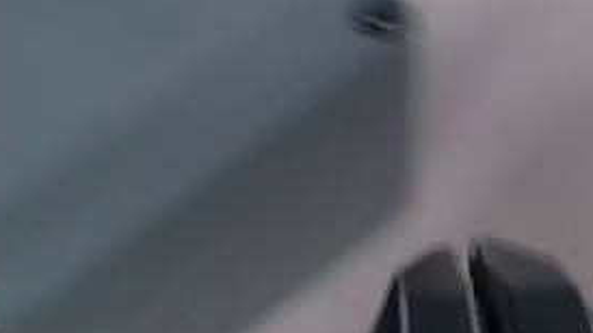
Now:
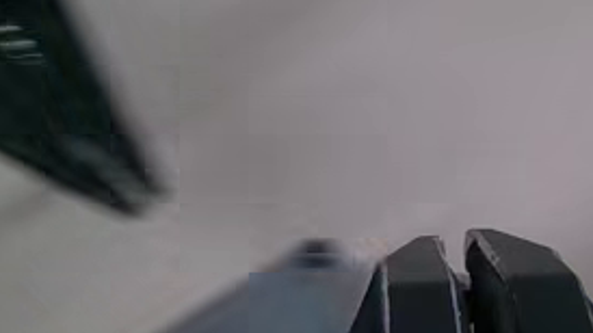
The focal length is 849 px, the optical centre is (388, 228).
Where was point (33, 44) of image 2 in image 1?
out of view
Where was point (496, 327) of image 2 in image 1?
on the gripper
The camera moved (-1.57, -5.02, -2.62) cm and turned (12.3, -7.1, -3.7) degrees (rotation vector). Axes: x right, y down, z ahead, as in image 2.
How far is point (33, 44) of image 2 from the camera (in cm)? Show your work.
In image 1: out of view, so can't triangulate
Depth ≈ 12.5 cm
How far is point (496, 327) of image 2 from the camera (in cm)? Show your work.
In image 1: it moves with the camera, so can't triangulate
Depth ≈ 7.2 cm
